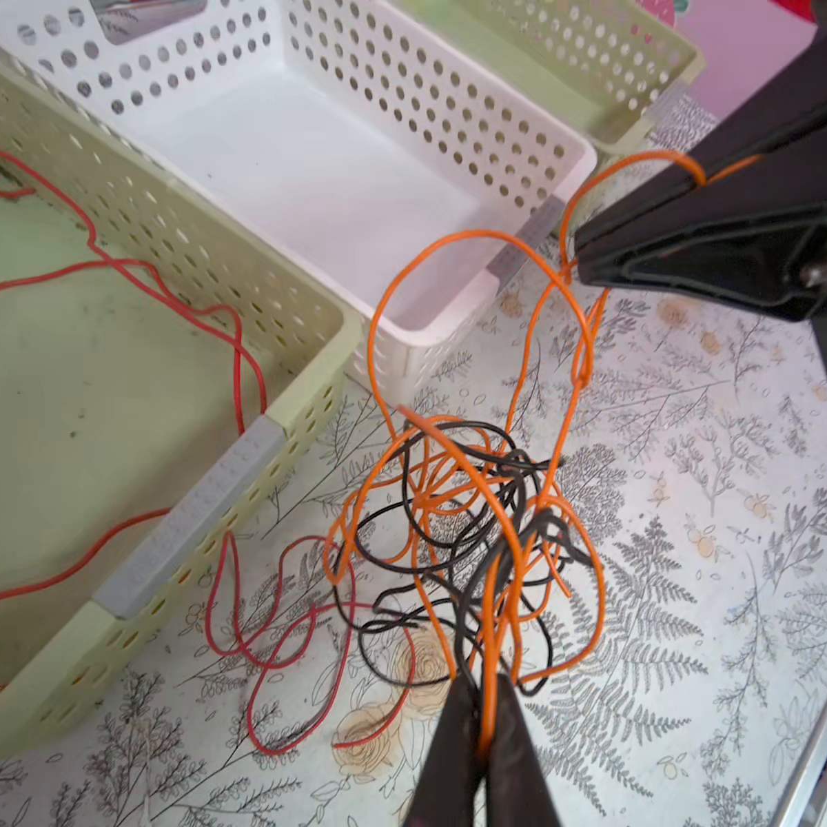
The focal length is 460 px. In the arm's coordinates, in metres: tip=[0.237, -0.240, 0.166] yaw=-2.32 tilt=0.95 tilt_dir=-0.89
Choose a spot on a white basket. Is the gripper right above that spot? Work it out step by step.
White basket: pixel (348, 136)
Spot straight below the gripper: (414, 691)
Error right in the picture ~ -0.078 m
Error up in the picture ~ 0.378 m
Picture right, in the arm's axes = (cos(yaw), sin(yaw)) = (cos(-2.32), sin(-2.32)) = (-0.681, -0.732)
Picture up, in the arm's axes = (-sin(yaw), cos(yaw)) = (0.732, -0.681)
Move = error right * picture right + error up * picture up = -0.078 * (-0.681, -0.732) + 0.378 * (0.732, -0.681) = (0.330, -0.200) m
New position = tip + move = (0.237, -0.240) + (0.330, -0.200) = (0.567, -0.440) m
Length of the move = sqrt(0.330**2 + (-0.200)**2) = 0.386 m
Lined up (within 0.02 m)? 0.386 >= 0.02, so no
